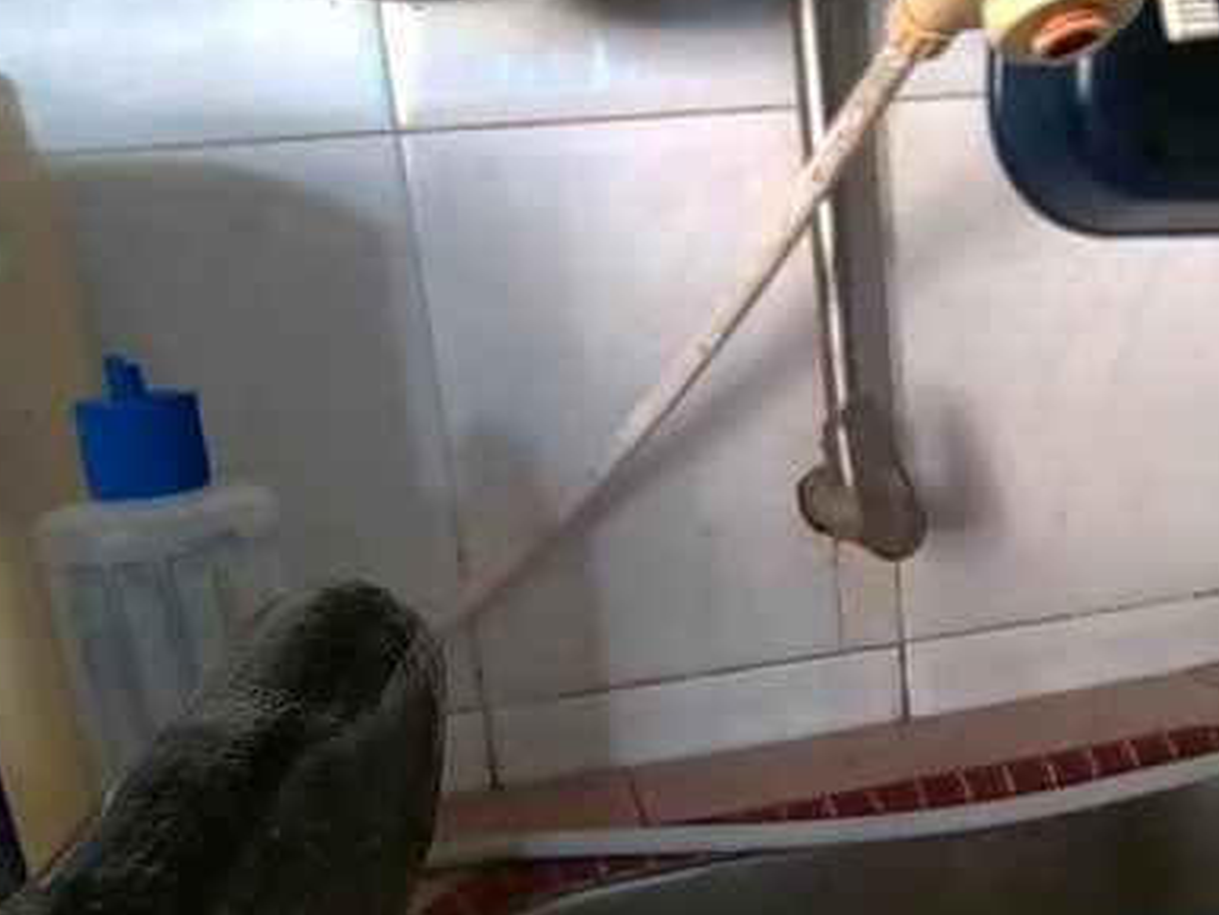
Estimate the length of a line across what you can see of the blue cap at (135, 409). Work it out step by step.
True size ≈ 3.8 cm
Opposite edges: (126, 360), (152, 497)
Apparent size = √((152 - 126)² + (497 - 360)²) = 139 px
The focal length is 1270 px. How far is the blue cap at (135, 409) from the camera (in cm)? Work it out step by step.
Distance = focal length × true size / apparent size = 1270 × 3.8 / 139 = 34.7 cm
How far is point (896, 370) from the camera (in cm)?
56.8
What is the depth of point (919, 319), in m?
0.565
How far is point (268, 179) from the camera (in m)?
0.488
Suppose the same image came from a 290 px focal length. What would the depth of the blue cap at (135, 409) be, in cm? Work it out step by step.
Distance = focal length × true size / apparent size = 290 × 3.8 / 139 = 7.9 cm
